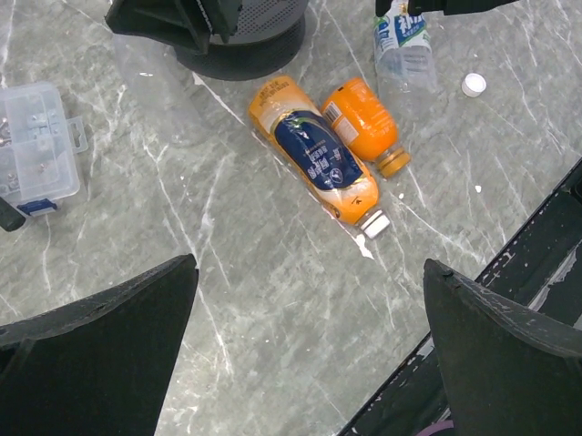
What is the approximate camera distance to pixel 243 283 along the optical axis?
434 mm

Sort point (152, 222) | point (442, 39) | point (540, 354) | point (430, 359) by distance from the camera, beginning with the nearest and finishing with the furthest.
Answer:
point (540, 354) → point (430, 359) → point (152, 222) → point (442, 39)

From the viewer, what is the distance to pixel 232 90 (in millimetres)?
512

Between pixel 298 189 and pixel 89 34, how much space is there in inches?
13.26

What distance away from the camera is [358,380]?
1.341 feet

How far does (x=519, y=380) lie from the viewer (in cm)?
7.3

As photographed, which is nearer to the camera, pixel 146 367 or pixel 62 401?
pixel 62 401

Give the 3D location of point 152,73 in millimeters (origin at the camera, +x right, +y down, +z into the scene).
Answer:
(-173, -183, 511)

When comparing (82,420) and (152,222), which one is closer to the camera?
(82,420)

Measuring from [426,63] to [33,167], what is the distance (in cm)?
45.1

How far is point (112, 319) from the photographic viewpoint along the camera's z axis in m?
0.094

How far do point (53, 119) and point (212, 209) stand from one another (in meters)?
0.191

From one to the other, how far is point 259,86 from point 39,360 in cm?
48.7

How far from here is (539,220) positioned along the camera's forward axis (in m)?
0.481

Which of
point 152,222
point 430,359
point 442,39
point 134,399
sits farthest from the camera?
point 442,39

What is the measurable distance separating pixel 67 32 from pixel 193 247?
12.97 inches

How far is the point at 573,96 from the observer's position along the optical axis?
21.81 inches

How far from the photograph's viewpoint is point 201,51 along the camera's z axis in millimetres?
286

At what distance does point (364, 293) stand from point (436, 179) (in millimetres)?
178

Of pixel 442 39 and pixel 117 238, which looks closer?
pixel 117 238

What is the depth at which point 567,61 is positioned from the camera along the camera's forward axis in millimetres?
575

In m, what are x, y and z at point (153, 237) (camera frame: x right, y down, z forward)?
(-0.149, 0.021, 0.444)

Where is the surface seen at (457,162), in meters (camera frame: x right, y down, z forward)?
(0.220, -0.073, 0.502)
